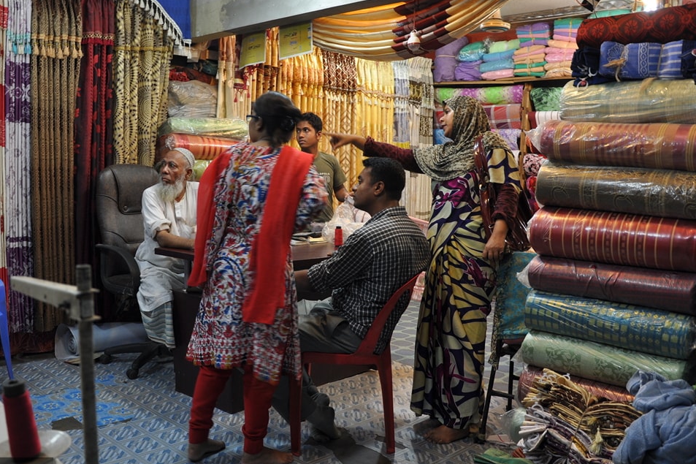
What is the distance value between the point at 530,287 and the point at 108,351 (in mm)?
2736

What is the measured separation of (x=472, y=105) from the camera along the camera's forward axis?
3.29 metres

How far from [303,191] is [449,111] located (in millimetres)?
1021

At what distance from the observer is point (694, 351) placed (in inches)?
98.6

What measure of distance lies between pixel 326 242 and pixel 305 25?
1.70 metres

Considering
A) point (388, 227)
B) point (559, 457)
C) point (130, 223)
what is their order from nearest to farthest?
point (559, 457), point (388, 227), point (130, 223)

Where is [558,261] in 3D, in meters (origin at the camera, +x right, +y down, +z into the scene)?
(0.85, 0.12, 2.79)

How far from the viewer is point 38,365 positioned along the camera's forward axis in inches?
170

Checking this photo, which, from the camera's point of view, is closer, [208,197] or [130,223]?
[208,197]

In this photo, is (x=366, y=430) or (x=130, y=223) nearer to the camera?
(x=366, y=430)

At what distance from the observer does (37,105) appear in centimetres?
440

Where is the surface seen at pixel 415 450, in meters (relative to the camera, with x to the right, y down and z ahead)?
(0.31, 0.99, 3.15)

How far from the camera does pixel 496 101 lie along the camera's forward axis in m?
7.34

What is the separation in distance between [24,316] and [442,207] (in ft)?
9.54

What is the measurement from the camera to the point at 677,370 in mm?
2452

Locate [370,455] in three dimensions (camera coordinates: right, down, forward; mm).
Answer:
(99, 999, 3082)

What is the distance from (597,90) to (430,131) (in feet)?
16.7

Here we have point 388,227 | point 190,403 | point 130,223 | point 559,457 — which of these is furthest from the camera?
point 130,223

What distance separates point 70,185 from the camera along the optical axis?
15.1 feet

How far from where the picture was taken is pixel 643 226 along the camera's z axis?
2538 mm

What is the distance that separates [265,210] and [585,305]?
129 centimetres

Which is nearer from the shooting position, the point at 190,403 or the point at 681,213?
the point at 681,213

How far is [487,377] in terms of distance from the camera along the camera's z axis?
4317 millimetres
